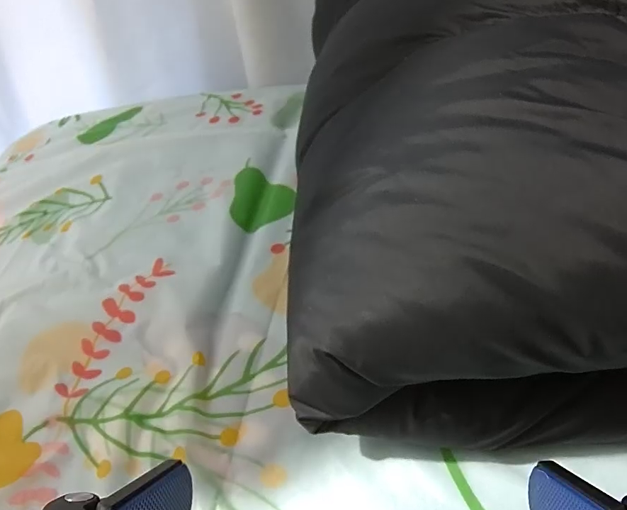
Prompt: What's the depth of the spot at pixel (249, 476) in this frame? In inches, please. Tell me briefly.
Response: Roughly 9.4 in from the viewpoint.

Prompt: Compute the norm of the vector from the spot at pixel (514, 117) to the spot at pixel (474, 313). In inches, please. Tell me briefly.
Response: 3.0 in

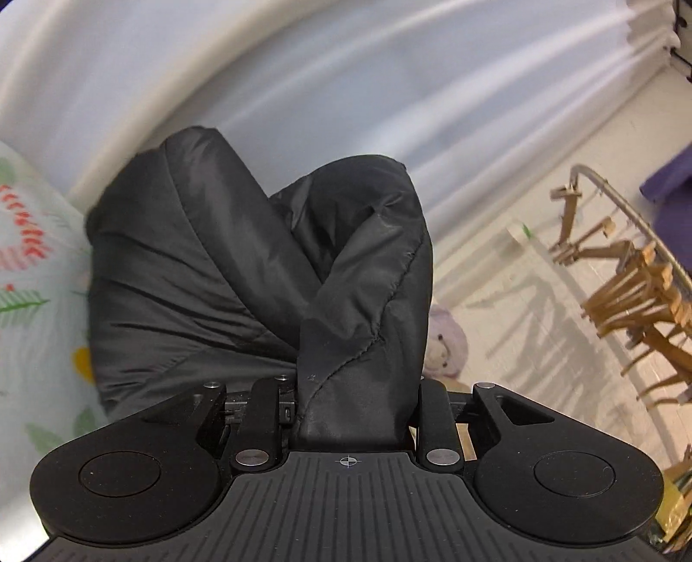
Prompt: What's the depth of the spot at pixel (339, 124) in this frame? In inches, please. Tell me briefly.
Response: Roughly 20.0 in from the viewpoint.

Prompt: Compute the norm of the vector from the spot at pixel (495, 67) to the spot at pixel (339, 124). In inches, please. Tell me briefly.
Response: 14.5 in

